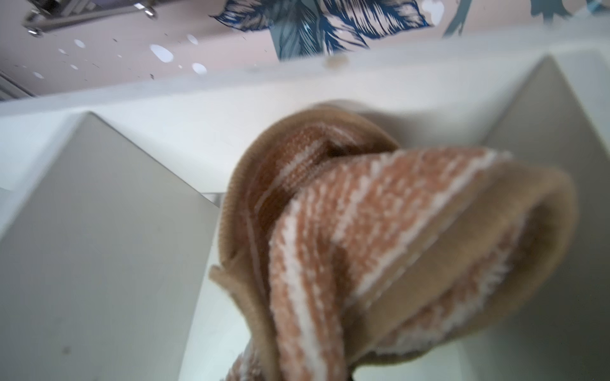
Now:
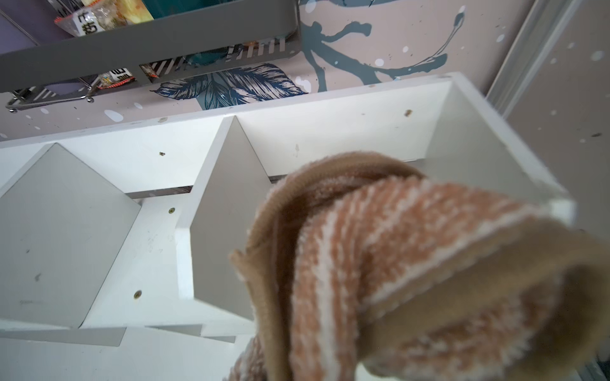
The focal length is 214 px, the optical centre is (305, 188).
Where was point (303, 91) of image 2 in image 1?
[427, 23]
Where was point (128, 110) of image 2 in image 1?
[179, 46]
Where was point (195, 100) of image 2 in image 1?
[268, 33]
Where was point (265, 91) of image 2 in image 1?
[370, 21]
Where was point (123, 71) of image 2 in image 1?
out of view
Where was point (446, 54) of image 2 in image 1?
out of view
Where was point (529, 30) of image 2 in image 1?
out of view
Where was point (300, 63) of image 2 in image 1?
out of view
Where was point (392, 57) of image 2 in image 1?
out of view
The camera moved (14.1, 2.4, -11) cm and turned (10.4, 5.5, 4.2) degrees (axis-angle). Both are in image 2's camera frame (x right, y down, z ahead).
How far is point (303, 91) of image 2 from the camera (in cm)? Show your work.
In image 1: (427, 23)
Lens distortion: small, but non-square pixels can throw off triangulation
Depth by eye ≈ 48.9 cm
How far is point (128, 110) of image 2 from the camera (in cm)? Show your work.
In image 1: (179, 46)
Lens distortion: small, but non-square pixels can throw off triangulation
Depth by eye ≈ 49.7 cm
